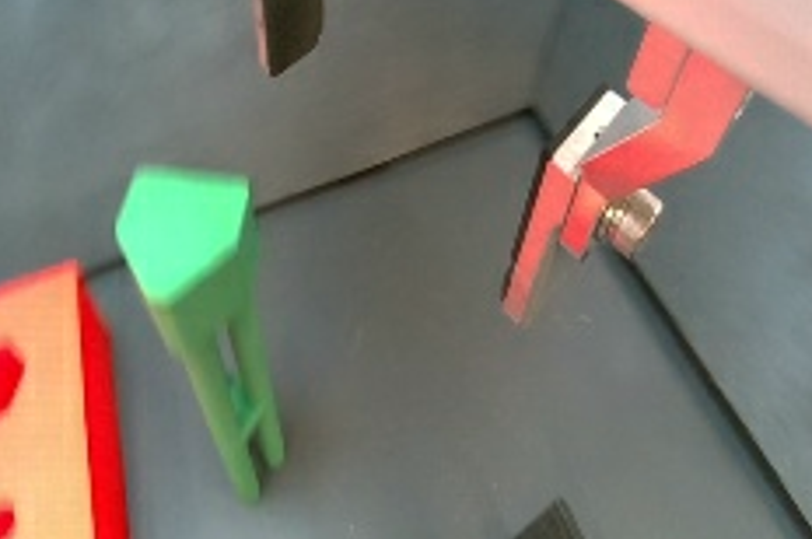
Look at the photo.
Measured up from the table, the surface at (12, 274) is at 1.5 cm.
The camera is 28.5 cm above the table.
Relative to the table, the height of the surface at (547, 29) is 4.0 cm.
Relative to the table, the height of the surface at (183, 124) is 4.7 cm.
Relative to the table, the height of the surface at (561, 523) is 3.6 cm.
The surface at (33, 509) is 5.1 cm above the table.
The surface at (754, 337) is 3.0 cm above the table.
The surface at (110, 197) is 3.0 cm above the table.
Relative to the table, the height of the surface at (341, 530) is 0.0 cm.
